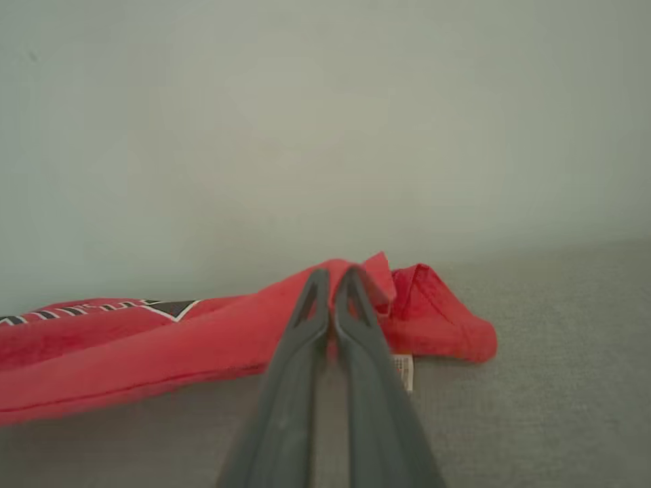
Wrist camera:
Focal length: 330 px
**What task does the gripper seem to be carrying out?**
Grasping a piece of clothing

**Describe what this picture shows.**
Two dark gripper fingers reach towards a crumpled red garment with black and white markings, lying on a grey surface in front of a pale wall.

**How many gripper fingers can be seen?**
There are two gripper fingers.

**Give an estimate of the distance between the pale wall at [344, 123] and pixel [551, 257]. No need to be exact.**
10 inches

**What is the distance between pixel [321, 253] and pixel [17, 238], measured point to point? No need to be exact.**
19 inches

